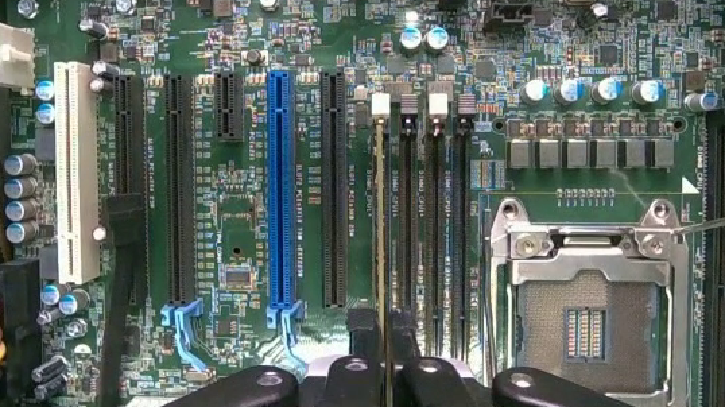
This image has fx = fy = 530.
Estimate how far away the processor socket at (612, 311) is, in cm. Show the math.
True span ≈ 7.4 cm
Endpoints: (492, 310), (688, 312)
Span in pixels = √((688 − 492)² + (312 − 310)²) = 196 px
Depth = focal length × true span ÷ span in pixels = 530 × 7.4 ÷ 196 = 20.0 cm
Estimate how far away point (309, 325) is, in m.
0.213
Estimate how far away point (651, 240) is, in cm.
19.6
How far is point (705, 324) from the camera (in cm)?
20.1
